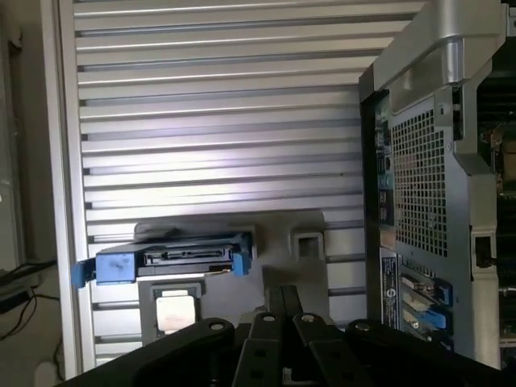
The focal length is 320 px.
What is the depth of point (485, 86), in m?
0.346
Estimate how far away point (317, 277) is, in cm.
36.5
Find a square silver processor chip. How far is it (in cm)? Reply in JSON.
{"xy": [174, 310], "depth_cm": 34.8}
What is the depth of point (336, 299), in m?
0.369
